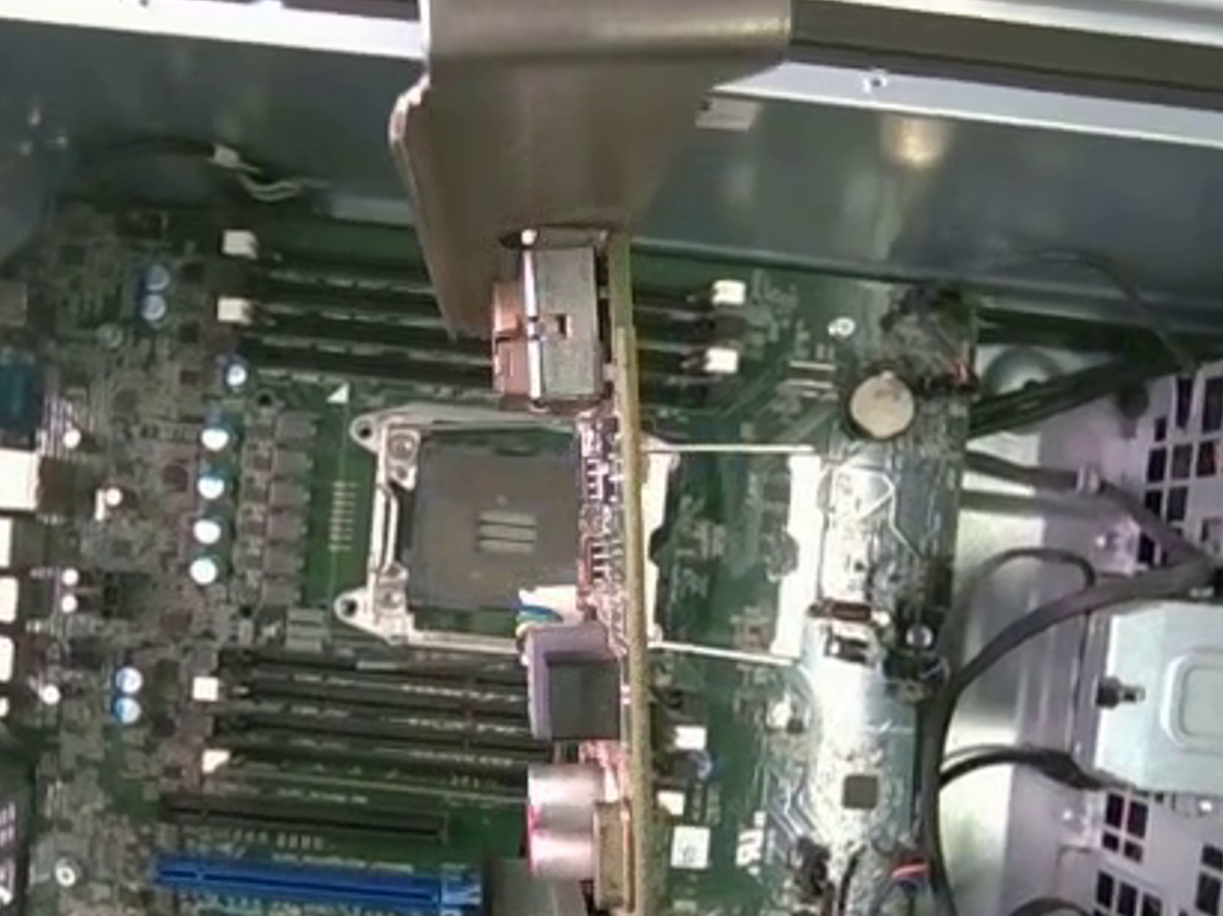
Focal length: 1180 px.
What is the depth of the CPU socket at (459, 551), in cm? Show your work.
Actual span ~ 7.4 cm
Opposite edges: (450, 650), (473, 412)
Span in the image = sqrt((473 - 450)**2 + (650 - 412)**2) = 239 px
Distance = focal length * actual span / span in the image = 1180 * 7.4 / 239 = 36.5 cm
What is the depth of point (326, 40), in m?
0.217
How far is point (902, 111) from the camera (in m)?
0.221
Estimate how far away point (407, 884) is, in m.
0.370
